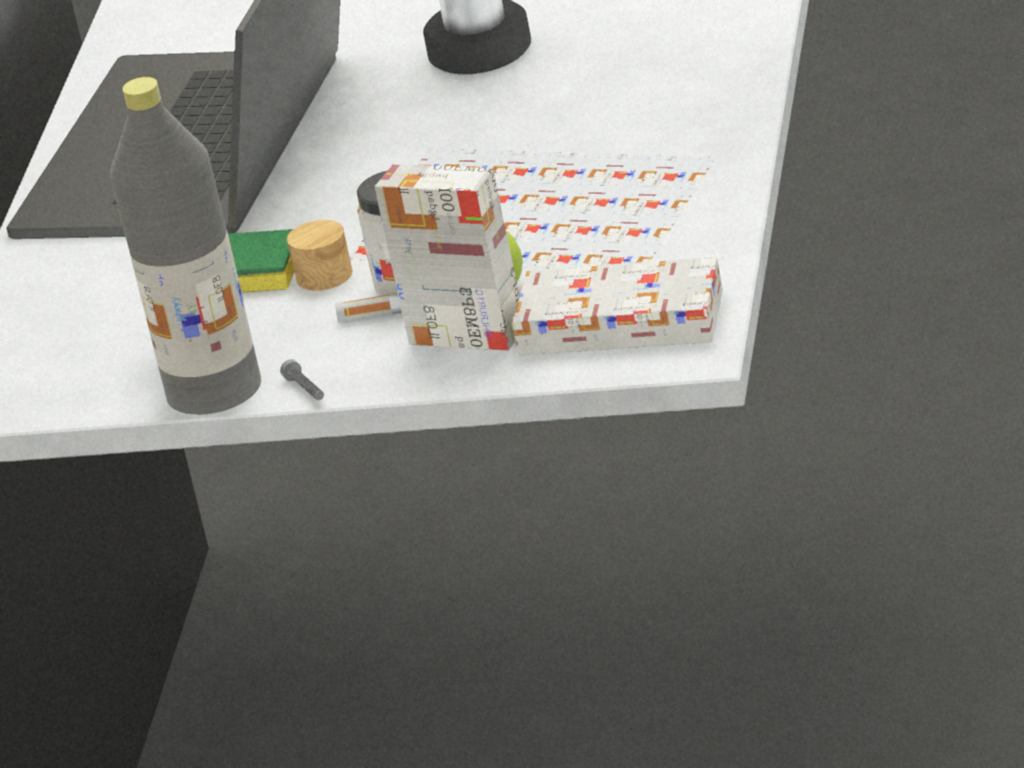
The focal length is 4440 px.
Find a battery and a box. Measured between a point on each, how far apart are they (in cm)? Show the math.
Battery: at (367, 308), depth ~ 404.6 cm
Box: at (449, 255), depth ~ 393.0 cm
Difference in the image plane ~ 8.9 cm
Depth difference = 404.6 - 393.0 = 11.6 cm
Distance = sqrt(difference in the image plane**2 + depth difference**2) = sqrt(8.9**2 + 11.6**2) = 14.6 cm
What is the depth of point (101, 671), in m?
4.74
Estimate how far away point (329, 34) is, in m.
4.46
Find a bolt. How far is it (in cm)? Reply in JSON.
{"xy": [296, 374], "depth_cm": 396.9}
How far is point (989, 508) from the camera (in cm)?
498.2
